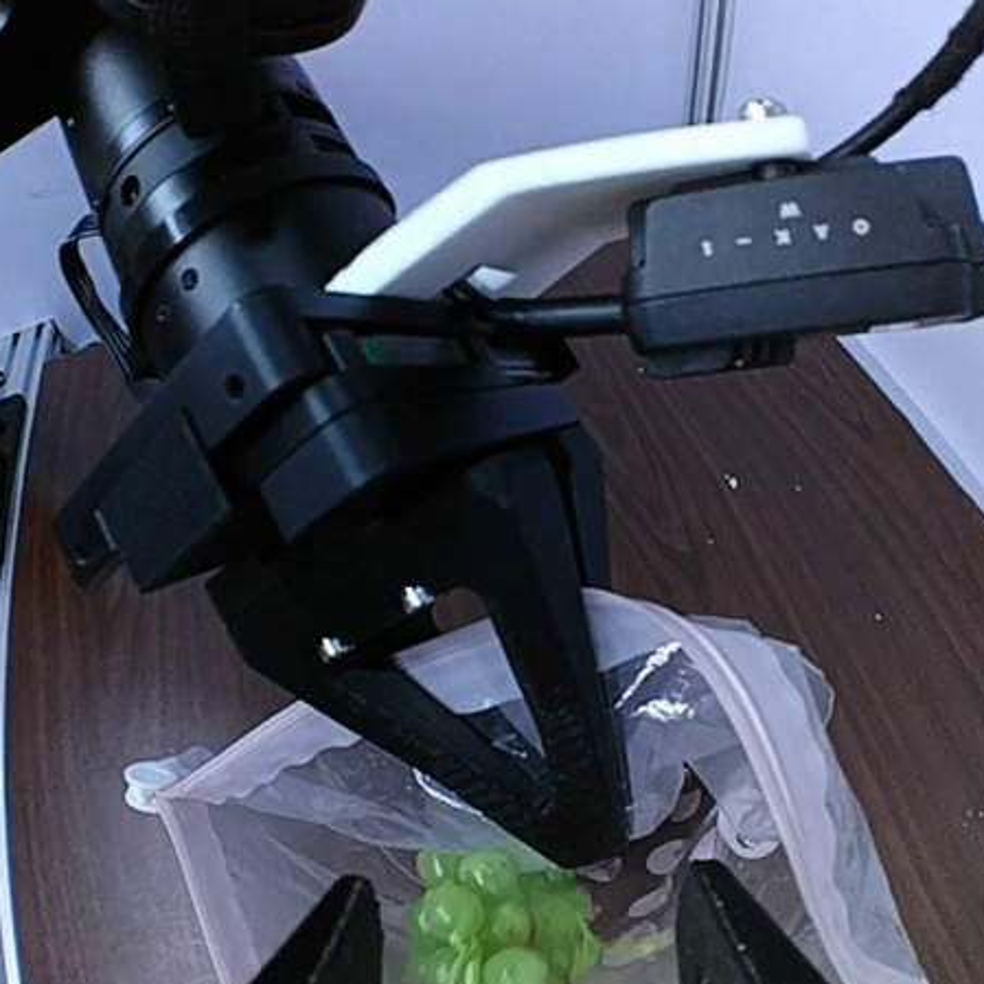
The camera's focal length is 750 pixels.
Where in the image can you see the pale pinkish zipper? If something is missing from the image, reply "NOT_FOUND". (761, 744)
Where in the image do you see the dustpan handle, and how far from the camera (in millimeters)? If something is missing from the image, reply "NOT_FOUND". NOT_FOUND
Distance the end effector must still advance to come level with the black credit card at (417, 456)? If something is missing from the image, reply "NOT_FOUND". NOT_FOUND
